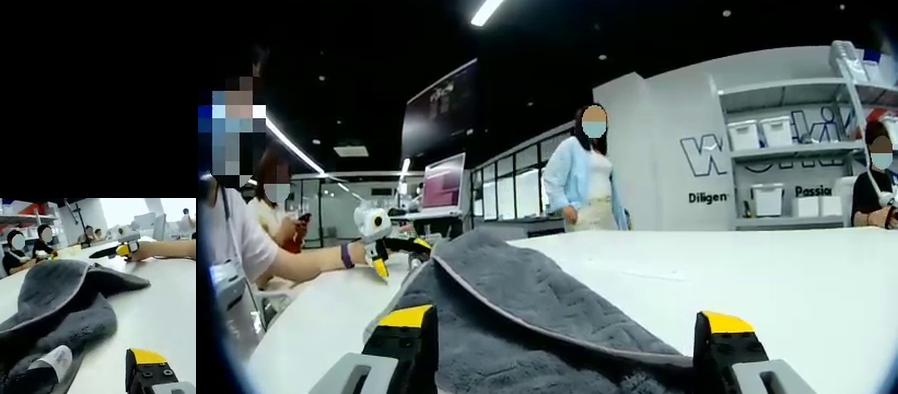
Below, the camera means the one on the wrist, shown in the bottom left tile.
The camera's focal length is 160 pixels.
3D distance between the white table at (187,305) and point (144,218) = 5401 mm.
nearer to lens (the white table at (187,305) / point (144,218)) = The white table at (187,305).
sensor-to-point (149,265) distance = 470 mm.
